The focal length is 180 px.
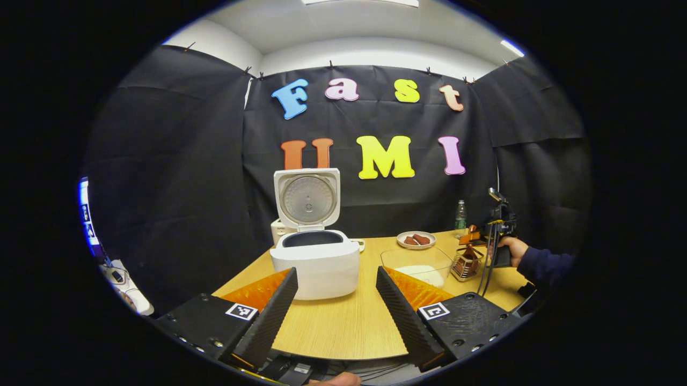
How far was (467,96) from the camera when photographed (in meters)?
0.888

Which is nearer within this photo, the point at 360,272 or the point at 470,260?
the point at 470,260

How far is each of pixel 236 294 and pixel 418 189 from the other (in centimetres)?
105.6

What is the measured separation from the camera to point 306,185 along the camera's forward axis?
1.814ft

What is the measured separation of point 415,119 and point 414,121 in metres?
0.021

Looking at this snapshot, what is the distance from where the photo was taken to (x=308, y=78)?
0.951 metres

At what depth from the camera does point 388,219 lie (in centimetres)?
99.0

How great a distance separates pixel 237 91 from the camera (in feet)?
2.629

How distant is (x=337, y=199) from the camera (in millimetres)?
577

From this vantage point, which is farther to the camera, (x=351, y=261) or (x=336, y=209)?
(x=336, y=209)

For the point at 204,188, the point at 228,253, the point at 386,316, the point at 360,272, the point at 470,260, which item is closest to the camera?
the point at 386,316

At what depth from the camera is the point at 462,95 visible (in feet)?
2.952

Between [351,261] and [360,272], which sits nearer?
[351,261]

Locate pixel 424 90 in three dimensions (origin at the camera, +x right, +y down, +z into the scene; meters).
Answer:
(0.617, -0.904, 0.948)

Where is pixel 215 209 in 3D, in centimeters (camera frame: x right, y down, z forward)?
(-69.3, 8.9, 73.6)

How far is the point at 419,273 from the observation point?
0.479 metres

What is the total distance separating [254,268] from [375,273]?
1.533 ft

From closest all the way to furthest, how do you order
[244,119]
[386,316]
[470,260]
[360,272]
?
1. [386,316]
2. [470,260]
3. [360,272]
4. [244,119]

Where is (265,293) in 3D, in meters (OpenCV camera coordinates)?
(-0.054, 0.077, 0.091)

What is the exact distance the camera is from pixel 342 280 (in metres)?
0.376

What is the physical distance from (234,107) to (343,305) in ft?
4.278

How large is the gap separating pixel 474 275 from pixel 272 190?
1075mm

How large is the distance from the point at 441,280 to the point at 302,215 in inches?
20.91
